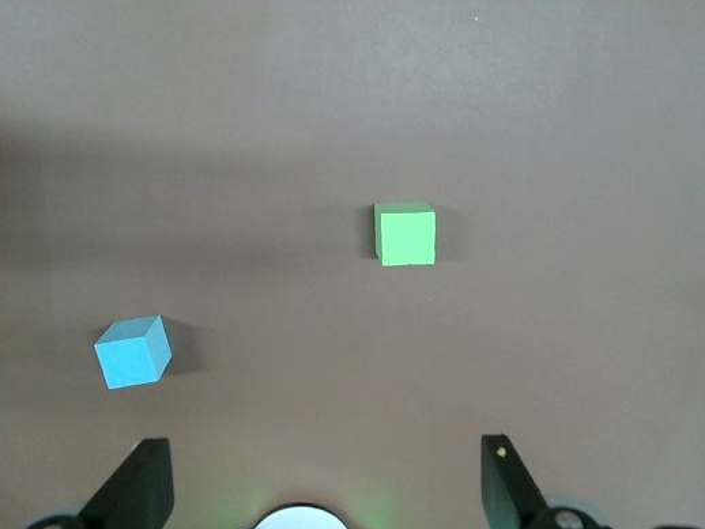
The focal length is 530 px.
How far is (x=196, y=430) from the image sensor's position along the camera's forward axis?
706mm

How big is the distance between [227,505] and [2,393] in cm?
33.0

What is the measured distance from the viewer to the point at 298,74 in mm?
569

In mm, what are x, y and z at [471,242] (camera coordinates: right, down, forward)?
(144, -27, 634)

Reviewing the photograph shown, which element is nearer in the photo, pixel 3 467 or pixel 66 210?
pixel 66 210

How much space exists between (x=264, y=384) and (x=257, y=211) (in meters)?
0.228

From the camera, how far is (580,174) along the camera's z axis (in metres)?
0.612

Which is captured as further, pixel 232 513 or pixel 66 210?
pixel 232 513

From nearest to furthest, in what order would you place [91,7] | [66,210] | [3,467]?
[91,7], [66,210], [3,467]

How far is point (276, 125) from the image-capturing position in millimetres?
586

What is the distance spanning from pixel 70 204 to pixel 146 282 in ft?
0.402

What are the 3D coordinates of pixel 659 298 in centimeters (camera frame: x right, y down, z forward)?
(39.4, 4.4, 66.6)

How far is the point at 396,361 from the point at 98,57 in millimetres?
492

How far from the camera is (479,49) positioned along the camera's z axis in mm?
566

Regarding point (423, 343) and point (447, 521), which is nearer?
point (423, 343)

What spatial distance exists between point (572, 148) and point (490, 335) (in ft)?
0.817

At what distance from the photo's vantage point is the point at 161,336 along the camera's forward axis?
64.4 centimetres

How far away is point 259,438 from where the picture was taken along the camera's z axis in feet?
2.338

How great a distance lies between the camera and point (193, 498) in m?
0.740

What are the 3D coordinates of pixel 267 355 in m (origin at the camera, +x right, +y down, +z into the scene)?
(-0.108, 0.115, 0.674)

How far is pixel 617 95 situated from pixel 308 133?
1.161 feet

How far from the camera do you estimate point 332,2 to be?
0.548 metres

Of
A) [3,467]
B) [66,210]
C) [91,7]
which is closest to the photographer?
[91,7]
